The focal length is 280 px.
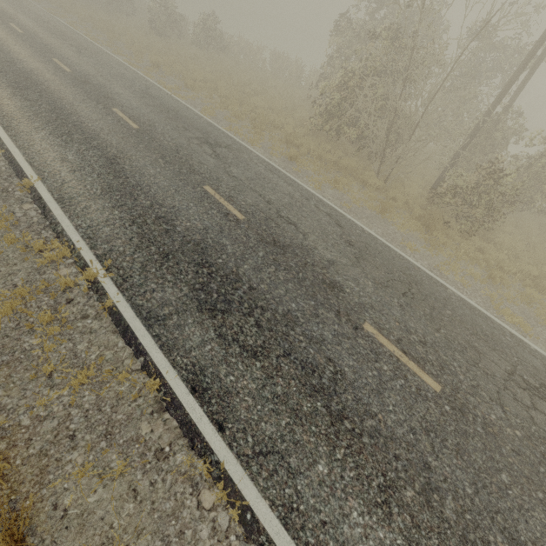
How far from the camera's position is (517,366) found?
20.5 ft

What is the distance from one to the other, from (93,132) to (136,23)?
23.7 m

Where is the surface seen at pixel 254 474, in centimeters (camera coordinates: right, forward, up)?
(-25, 371, -267)

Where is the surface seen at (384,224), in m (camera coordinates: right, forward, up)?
(3.98, 9.92, 1.72)

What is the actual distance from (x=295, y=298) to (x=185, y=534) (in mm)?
3969

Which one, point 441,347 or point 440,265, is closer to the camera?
point 441,347

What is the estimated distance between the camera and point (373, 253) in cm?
802

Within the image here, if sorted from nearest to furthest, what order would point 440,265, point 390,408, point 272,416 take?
point 272,416 → point 390,408 → point 440,265

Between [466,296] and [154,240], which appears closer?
[154,240]

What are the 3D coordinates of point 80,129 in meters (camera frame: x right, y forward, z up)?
(-6.12, 8.82, 4.57)

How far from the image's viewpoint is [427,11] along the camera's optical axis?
378 inches

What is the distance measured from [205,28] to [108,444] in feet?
95.8

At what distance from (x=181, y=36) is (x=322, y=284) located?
28.5 m

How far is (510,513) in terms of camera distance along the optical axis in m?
4.04

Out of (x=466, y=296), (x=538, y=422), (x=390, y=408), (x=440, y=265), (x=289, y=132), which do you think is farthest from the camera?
(x=289, y=132)

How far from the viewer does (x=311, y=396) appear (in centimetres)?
456

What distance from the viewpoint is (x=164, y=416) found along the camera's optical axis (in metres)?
4.04

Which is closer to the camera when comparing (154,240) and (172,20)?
(154,240)

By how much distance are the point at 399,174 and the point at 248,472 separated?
11.6m

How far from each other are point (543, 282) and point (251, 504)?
11.2 metres

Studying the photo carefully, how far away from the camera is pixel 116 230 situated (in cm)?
616

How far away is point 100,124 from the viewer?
30.6 ft

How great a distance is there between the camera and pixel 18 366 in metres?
4.06
